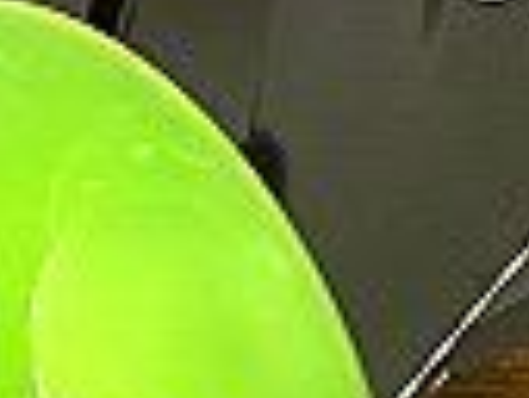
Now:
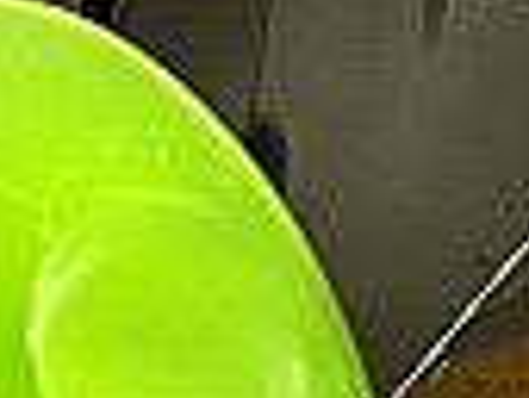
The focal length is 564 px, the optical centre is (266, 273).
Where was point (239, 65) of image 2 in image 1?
out of view
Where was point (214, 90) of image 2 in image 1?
out of view
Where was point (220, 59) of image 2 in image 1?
out of view
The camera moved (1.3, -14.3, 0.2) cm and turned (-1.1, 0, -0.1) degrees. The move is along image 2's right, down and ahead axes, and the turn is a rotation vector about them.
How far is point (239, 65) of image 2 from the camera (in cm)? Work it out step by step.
Match in image 1: out of view, so can't triangulate
Depth ~ 49.9 cm
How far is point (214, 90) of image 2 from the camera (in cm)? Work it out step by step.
Match in image 1: out of view, so can't triangulate
Depth ~ 50.0 cm
